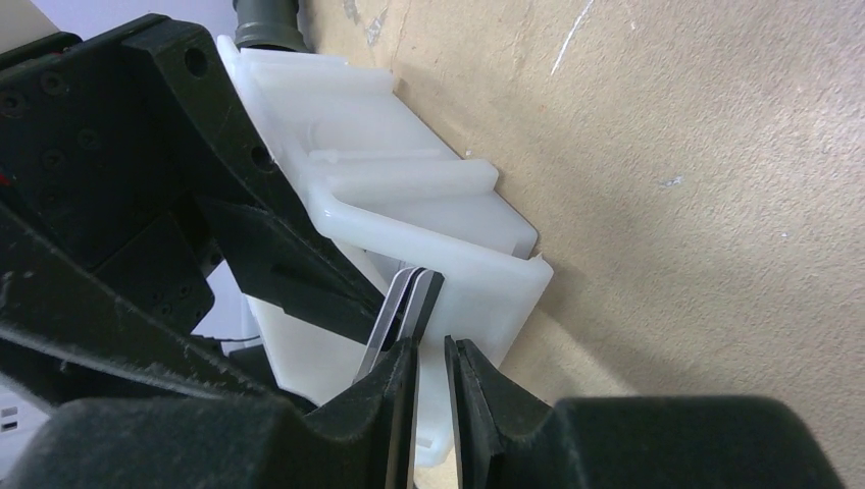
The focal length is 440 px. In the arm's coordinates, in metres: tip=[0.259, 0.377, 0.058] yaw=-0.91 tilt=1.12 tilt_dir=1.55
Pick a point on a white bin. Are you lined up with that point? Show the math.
White bin: pixel (404, 203)
Where the gripper would land if it went straight down: (536, 333)
Gap right in the picture: about -0.009 m
Gap up in the picture: about 0.051 m
Picture right, in the arm's axes = (cos(yaw), sin(yaw)) = (cos(-0.91), sin(-0.91)) = (0.614, -0.790)
Picture up, in the arm's axes = (-sin(yaw), cos(yaw)) = (0.790, 0.614)
Move = gap right * picture right + gap up * picture up = -0.009 * (0.614, -0.790) + 0.051 * (0.790, 0.614) = (0.035, 0.038) m
Goal = tip + move = (0.259, 0.377) + (0.035, 0.038) = (0.294, 0.415) m
Length of the move = sqrt(0.035^2 + 0.038^2) = 0.052 m
Lined up (within 0.02 m)? 0.052 >= 0.02, so no
